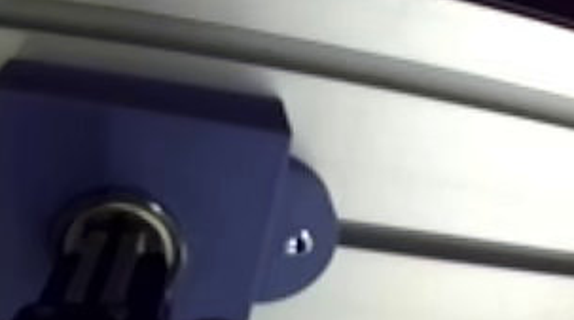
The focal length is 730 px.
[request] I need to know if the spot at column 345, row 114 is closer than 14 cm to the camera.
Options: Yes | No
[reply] No
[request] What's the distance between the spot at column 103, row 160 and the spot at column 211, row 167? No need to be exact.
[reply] 3 cm.
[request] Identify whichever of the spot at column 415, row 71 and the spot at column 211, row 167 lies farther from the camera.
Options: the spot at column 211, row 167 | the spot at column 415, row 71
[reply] the spot at column 415, row 71
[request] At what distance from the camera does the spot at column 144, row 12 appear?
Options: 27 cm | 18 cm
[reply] 18 cm
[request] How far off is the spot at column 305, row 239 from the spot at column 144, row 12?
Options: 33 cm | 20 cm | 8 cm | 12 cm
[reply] 8 cm
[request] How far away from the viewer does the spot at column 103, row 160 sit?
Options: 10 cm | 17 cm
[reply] 17 cm
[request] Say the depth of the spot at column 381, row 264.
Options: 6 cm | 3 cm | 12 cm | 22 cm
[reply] 22 cm
